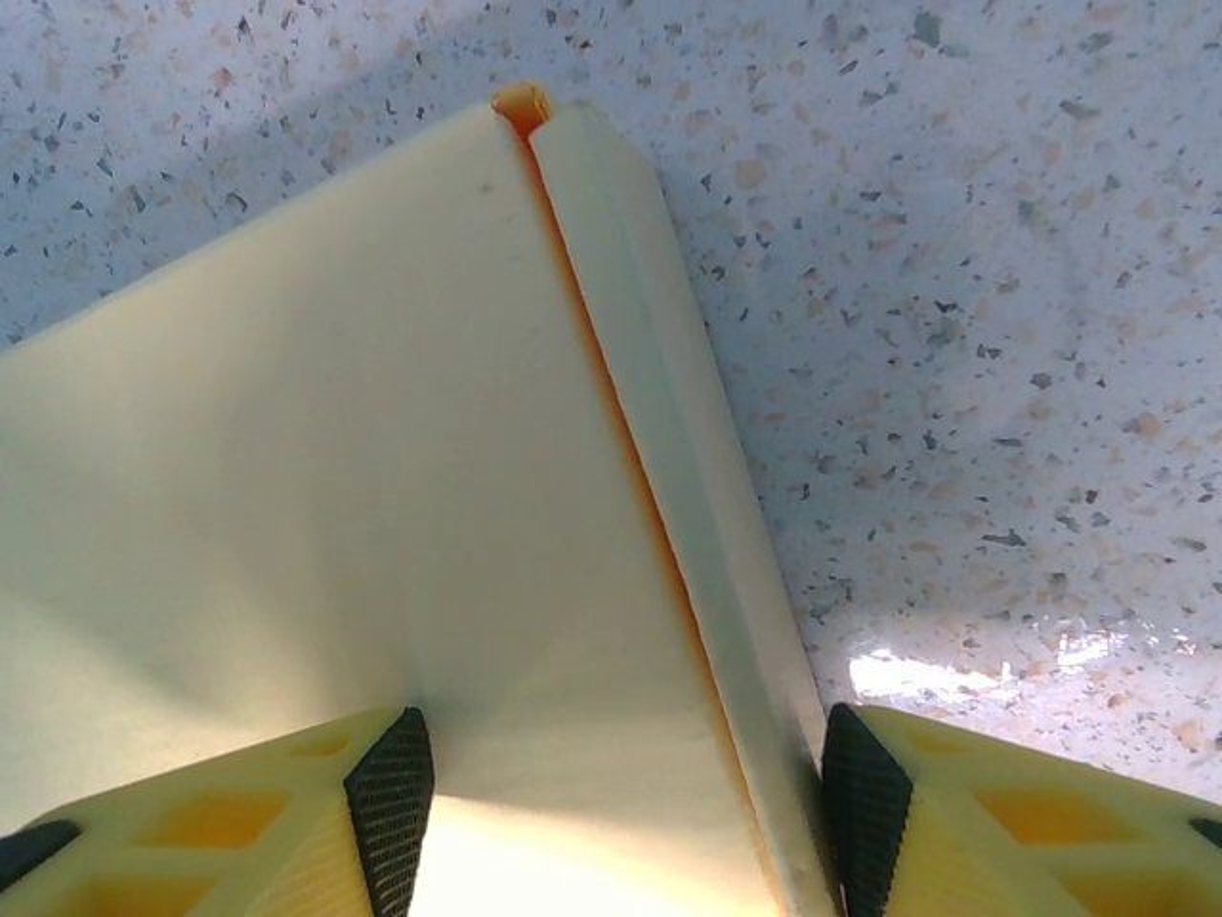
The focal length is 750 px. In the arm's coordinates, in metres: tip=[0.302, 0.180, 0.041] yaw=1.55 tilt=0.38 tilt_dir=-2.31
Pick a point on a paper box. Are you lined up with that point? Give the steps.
Paper box: pixel (289, 480)
Spot straight below the gripper: (624, 744)
Offset right in the picture ~ -0.041 m
Offset up in the picture ~ 0.033 m
Picture right, in the arm's axes = (cos(yaw), sin(yaw)) = (cos(1.55), sin(1.55)) = (0.021, 1.000)
Picture up, in the arm's axes = (-sin(yaw), cos(yaw)) = (-1.000, 0.021)
Move = offset right * picture right + offset up * picture up = -0.041 * (0.021, 1.000) + 0.033 * (-1.000, 0.021) = (-0.034, -0.040) m
New position = tip + move = (0.302, 0.180) + (-0.034, -0.040) = (0.268, 0.140) m
Length of the move = sqrt((-0.034)**2 + (-0.040)**2) = 0.052 m
Lined up (within 0.02 m)? 0.052 >= 0.02, so no
